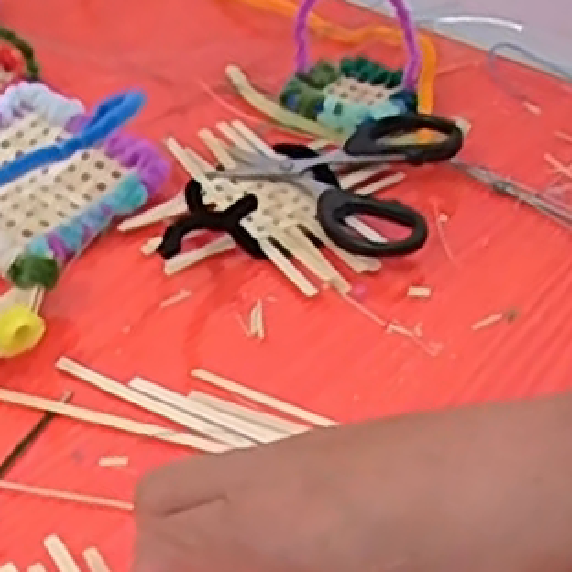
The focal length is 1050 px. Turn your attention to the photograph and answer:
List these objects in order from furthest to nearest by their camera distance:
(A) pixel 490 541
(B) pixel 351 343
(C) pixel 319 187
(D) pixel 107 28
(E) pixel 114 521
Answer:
1. (D) pixel 107 28
2. (C) pixel 319 187
3. (B) pixel 351 343
4. (E) pixel 114 521
5. (A) pixel 490 541

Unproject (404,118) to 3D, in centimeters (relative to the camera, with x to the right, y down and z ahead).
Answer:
(5.4, -7.6, 48.6)

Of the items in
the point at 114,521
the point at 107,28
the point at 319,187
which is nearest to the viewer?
the point at 114,521

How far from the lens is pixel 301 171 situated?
472 mm

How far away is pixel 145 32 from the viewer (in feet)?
2.003

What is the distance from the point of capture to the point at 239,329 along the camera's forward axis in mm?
415

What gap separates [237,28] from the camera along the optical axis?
601 mm

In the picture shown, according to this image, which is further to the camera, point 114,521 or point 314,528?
point 114,521

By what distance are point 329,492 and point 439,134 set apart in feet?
0.842

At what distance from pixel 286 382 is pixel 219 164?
0.137m

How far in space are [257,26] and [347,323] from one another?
23.5cm

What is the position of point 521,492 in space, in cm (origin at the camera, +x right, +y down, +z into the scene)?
(5.6, 4.9, 24.4)

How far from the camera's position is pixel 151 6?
0.630 meters

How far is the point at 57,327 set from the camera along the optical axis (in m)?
0.423

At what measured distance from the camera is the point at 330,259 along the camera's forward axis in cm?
43.7

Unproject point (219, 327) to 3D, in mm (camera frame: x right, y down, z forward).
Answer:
(-26, 16, 417)

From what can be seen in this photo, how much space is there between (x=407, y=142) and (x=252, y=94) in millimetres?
91

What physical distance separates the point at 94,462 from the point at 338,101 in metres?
0.219

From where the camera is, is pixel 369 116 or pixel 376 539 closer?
pixel 376 539

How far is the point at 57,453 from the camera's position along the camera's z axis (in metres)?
0.372

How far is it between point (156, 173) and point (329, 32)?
0.151m

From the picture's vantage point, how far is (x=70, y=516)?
1.155 ft

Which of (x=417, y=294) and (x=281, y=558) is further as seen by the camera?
(x=417, y=294)
